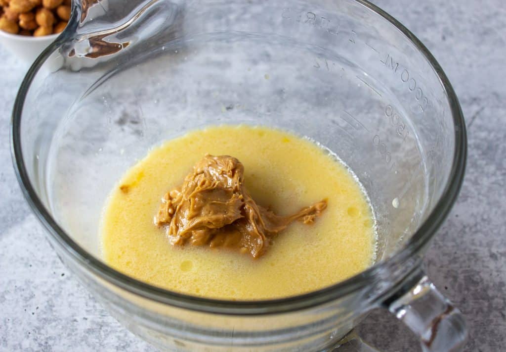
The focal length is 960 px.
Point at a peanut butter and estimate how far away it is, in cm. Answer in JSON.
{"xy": [223, 210], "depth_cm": 44.9}
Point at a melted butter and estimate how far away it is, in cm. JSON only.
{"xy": [272, 188], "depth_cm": 49.0}
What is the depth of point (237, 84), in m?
0.520
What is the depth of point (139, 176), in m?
0.498
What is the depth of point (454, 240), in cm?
49.7
